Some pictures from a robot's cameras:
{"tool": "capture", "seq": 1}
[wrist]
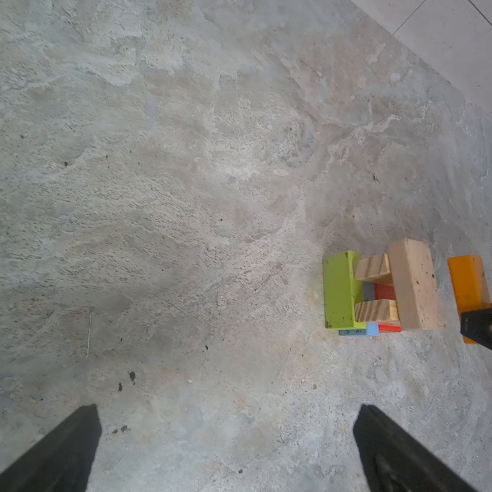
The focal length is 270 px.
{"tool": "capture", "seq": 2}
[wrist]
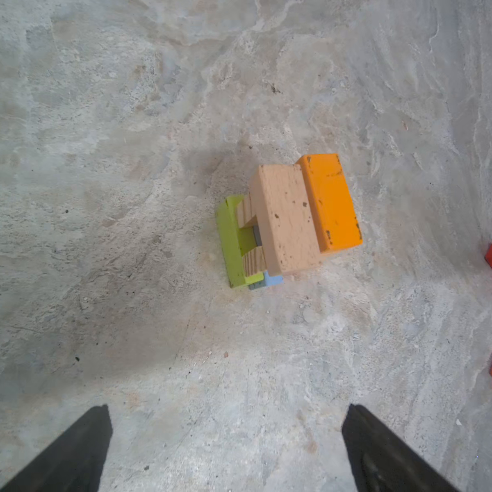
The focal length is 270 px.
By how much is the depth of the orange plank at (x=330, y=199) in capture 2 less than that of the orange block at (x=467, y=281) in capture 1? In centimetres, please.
2.6
